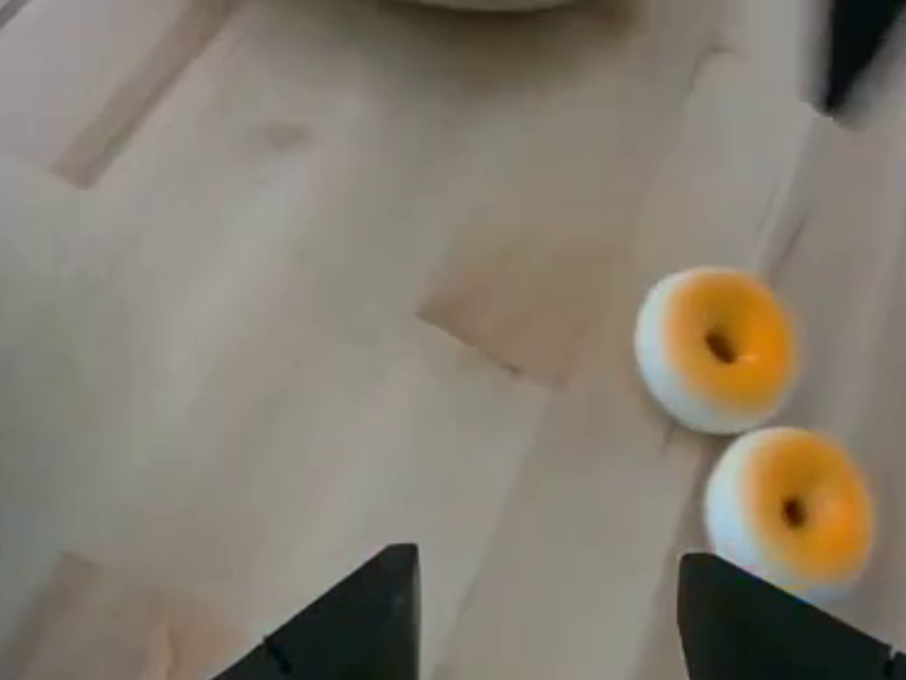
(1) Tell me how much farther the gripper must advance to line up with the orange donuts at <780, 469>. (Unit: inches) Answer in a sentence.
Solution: Only counting the approach direction, the orange donuts at <780, 469> is forward of the fingertip plane by 3.5 inches.
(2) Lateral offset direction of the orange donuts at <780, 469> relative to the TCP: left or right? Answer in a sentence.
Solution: To bring the tool in line with the orange donuts at <780, 469>, nudge it right.
